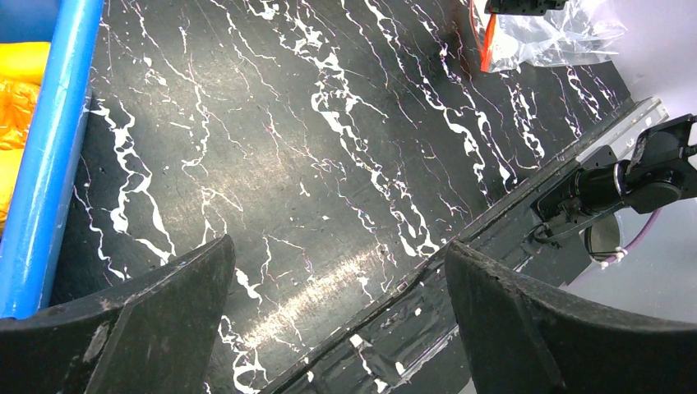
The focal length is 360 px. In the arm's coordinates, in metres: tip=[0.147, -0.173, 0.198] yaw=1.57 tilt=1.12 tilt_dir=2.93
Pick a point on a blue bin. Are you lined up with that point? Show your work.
Blue bin: pixel (62, 22)
Going straight down, the gripper lands at: (259, 259)
Error right in the picture ≈ -0.131 m
Error up in the picture ≈ 0.119 m
Picture right, in the arm's axes = (cos(yaw), sin(yaw)) = (cos(1.57), sin(1.57)) = (0.001, 1.000)
Picture up, in the arm's axes = (-sin(yaw), cos(yaw)) = (-1.000, 0.001)
Move = error right × picture right + error up × picture up = -0.131 × (0.001, 1.000) + 0.119 × (-1.000, 0.001) = (-0.119, -0.131) m
New position = tip + move = (0.147, -0.173) + (-0.119, -0.131) = (0.028, -0.304) m
Distance to move = √((-0.119)² + (-0.131)²) = 0.177 m
Lined up (within 0.02 m)? 0.177 ≥ 0.02, so no
